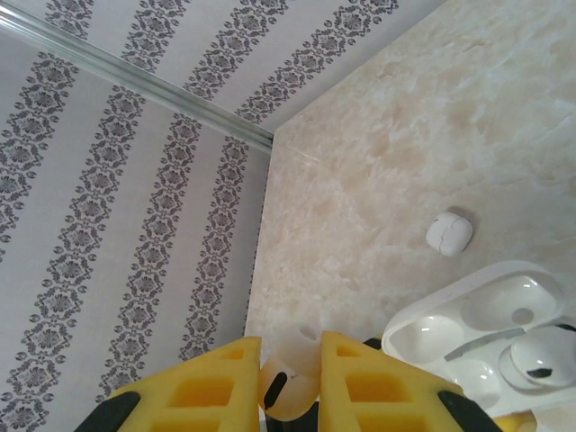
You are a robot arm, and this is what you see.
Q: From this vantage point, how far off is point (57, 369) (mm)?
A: Around 594 millimetres.
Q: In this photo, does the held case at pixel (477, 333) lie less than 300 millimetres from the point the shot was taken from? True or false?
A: true
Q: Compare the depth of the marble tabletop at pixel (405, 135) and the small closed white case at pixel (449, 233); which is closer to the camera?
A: It looks like the small closed white case is nearer.
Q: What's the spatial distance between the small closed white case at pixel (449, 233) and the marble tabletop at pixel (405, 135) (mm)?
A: Around 189 millimetres.
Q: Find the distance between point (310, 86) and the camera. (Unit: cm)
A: Somewhere near 75.4 centimetres.
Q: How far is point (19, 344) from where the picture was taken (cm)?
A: 57.2 centimetres from the camera.
